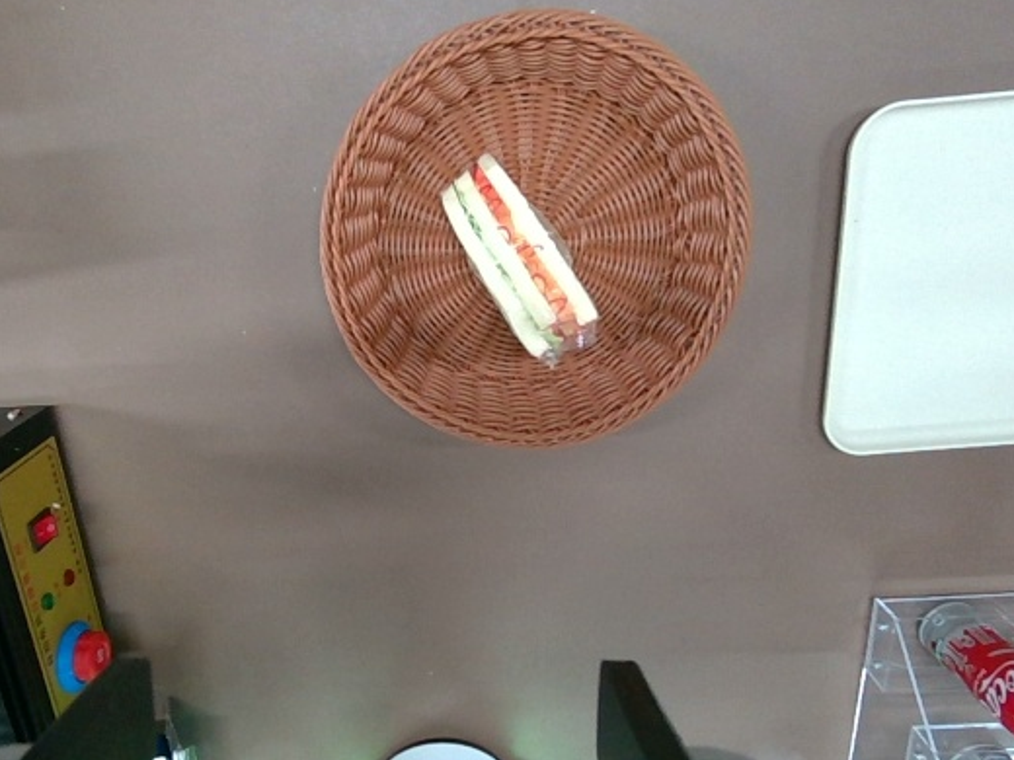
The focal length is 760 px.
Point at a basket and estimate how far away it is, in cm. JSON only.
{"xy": [394, 322], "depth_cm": 57.3}
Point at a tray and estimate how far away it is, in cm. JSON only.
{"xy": [960, 264], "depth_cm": 56.3}
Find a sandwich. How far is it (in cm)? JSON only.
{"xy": [521, 260], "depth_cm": 48.4}
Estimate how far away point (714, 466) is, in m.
0.630
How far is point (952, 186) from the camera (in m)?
0.544
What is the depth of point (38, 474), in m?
0.590
